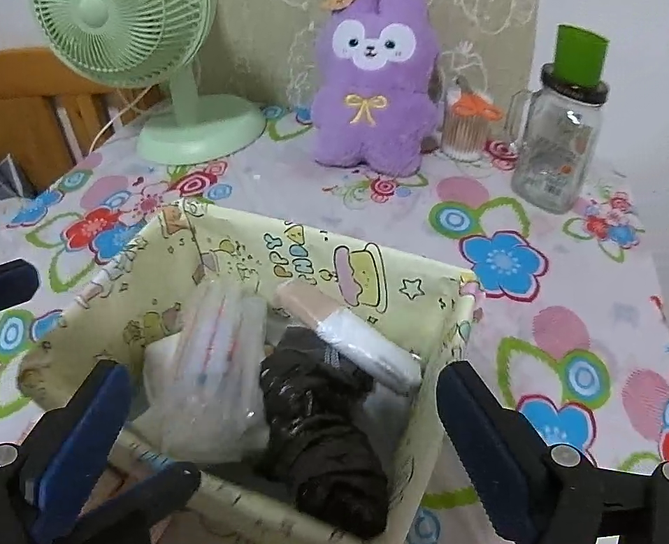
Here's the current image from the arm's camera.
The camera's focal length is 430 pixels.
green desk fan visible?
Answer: Yes.
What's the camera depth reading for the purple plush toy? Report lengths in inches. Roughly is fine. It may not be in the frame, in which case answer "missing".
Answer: ~16 inches.
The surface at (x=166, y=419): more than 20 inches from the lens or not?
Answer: No.
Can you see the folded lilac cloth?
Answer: No.
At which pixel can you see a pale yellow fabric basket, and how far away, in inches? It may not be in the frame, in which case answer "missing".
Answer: (x=342, y=274), 10 inches
